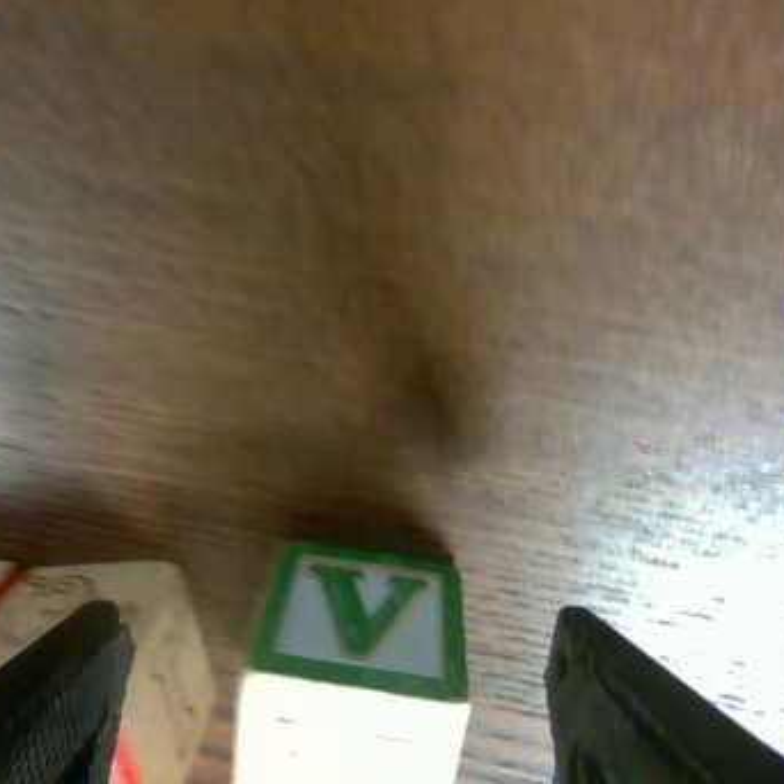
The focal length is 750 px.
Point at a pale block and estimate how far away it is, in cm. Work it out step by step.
Pixel: (351, 702)
Opposite edges: (251, 662), (467, 673)
Size in the image = sqrt((467 - 251)^2 + (673 - 662)^2) = 216 px
True size ≈ 2.9 cm
Distance = focal length * true size / size in the image = 750 * 2.9 / 216 = 10.1 cm
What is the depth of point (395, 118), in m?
0.097
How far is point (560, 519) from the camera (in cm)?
11.6
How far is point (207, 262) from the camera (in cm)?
10.7
